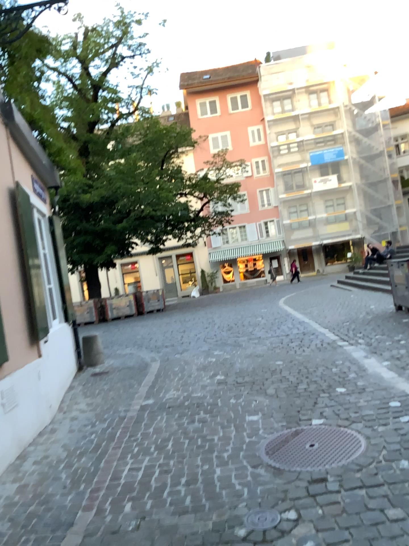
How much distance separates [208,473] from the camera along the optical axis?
2.87m

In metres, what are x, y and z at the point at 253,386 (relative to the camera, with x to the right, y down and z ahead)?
(0.50, 1.20, 4.57)

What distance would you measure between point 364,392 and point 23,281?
327cm

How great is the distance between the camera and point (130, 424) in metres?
3.98

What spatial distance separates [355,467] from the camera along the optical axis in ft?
8.83

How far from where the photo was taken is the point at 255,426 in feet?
11.5

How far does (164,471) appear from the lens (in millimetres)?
2992

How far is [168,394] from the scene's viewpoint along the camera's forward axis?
15.3 feet

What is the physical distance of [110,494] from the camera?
280 centimetres

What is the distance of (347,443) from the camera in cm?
300

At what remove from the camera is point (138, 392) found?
4891mm

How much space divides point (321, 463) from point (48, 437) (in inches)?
91.3

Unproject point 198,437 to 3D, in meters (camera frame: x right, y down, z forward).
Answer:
(-0.04, 1.30, 3.46)

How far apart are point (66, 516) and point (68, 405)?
7.15ft

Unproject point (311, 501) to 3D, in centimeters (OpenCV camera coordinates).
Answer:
(57, 124, 240)
